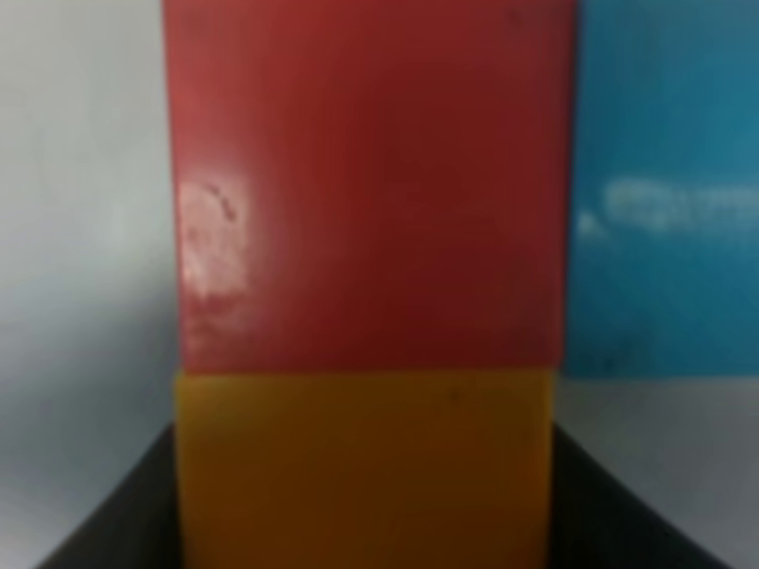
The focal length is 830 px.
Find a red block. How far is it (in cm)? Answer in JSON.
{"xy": [367, 167], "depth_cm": 8.9}
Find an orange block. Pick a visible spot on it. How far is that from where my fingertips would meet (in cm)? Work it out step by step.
Where the fingertips would meet: at (346, 467), depth ≈ 12.0 cm
Orange block: at (367, 484), depth ≈ 9.5 cm
Ahead = object depth - fingertip depth = 9.5 - 12.0 = -2.5 cm
Right of the fingertips ≈ 0.1 cm
Down from the fingertips ≈ -0.5 cm
Distance = √(ahead² + right² + down²) = √((-2.5)² + 0.1² + (-0.5)²) = 2.6 cm
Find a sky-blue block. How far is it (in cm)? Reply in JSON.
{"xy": [663, 178], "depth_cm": 9.3}
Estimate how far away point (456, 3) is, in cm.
8.6
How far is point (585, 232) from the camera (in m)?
0.094
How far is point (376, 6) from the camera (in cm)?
8.6
